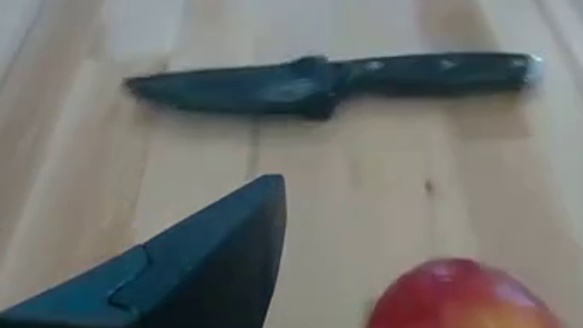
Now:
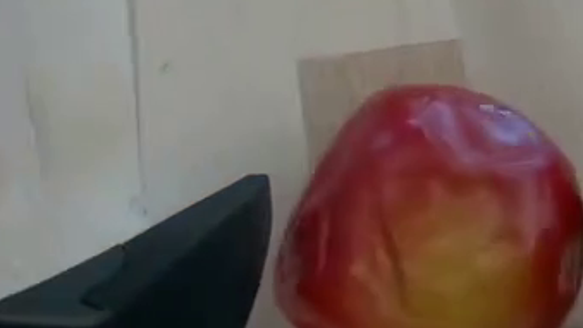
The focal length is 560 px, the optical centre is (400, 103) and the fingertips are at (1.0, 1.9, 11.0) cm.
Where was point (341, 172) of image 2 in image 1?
[396, 310]
